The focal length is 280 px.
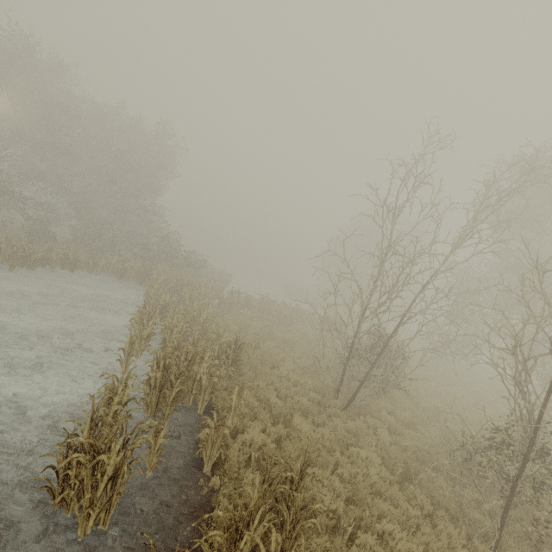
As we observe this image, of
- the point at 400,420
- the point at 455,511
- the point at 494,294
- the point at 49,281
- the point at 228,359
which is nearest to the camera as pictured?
the point at 455,511

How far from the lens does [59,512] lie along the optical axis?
4.59 meters

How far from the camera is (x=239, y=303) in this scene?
22.0 metres

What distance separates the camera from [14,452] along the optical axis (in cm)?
544

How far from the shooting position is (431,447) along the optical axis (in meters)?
9.95

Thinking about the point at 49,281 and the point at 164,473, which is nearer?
the point at 164,473

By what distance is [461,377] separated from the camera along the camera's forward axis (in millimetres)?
21031

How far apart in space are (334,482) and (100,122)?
34.9 meters

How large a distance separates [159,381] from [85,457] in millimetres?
3213

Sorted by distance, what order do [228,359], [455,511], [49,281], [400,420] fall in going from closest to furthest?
[455,511] → [228,359] → [400,420] → [49,281]

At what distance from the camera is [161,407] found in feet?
24.3

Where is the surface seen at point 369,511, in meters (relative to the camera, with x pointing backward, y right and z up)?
(-5.58, 1.89, -4.75)

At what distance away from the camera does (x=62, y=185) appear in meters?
24.8

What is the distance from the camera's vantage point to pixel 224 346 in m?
11.4

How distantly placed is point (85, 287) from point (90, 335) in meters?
7.70

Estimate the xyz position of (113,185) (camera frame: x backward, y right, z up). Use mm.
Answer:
(-26203, -15435, 8557)

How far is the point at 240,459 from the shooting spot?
600 cm

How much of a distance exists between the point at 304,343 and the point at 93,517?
559 inches

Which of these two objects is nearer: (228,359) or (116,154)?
(228,359)

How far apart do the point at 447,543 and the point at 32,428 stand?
9087 mm

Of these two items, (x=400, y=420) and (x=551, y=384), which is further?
(x=400, y=420)

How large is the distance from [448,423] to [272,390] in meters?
7.81

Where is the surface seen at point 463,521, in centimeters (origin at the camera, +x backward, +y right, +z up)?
(-667, 453, -593)
